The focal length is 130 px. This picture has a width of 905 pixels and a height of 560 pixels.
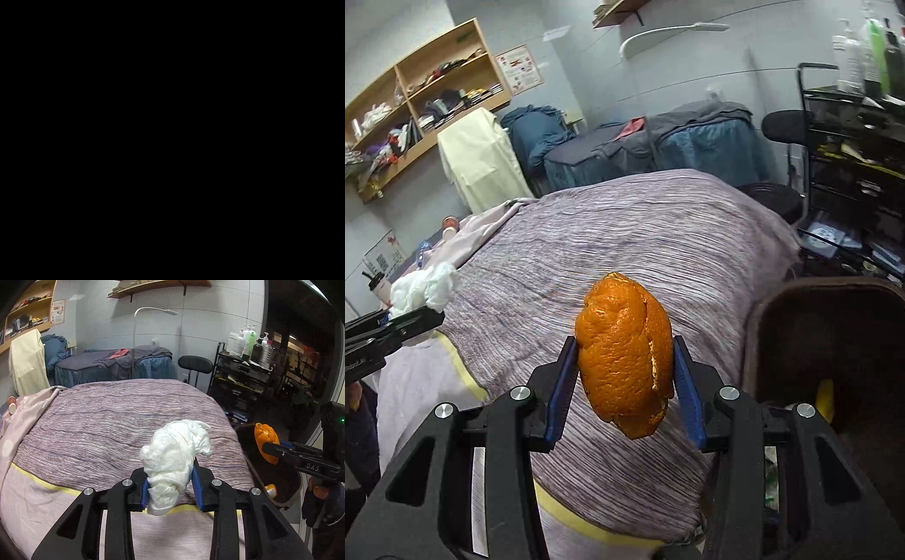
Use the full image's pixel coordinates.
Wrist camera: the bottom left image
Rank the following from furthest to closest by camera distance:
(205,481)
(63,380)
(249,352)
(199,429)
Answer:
(63,380) > (249,352) > (199,429) > (205,481)

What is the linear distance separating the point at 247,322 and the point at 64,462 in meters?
1.388

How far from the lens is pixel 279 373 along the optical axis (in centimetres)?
191.6

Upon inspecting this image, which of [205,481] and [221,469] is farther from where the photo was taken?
[221,469]

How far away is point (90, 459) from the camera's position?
0.721 ft

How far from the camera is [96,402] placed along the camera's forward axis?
1.226ft

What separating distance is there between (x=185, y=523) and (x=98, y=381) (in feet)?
3.382

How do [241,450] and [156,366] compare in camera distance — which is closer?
[241,450]

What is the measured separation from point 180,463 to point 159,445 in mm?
22

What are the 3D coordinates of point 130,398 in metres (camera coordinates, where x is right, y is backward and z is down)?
(-0.128, -0.380, -0.077)

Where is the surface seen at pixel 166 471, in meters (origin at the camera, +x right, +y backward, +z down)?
(-0.005, -0.096, 0.035)

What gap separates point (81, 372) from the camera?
35.87 inches

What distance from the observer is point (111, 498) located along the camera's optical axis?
0.201ft

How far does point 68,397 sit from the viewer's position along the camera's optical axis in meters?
0.424

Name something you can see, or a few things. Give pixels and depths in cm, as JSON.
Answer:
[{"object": "crumpled white tissue wad", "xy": [175, 461], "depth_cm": 10.0}, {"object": "bed", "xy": [108, 419], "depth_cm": 31.1}, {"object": "peel", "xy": [266, 439], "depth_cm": 17.0}, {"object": "black rack", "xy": [241, 381], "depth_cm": 66.5}]

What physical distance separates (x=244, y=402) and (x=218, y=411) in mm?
510

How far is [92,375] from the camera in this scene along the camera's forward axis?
2.798 feet

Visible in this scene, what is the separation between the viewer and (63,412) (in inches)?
13.51
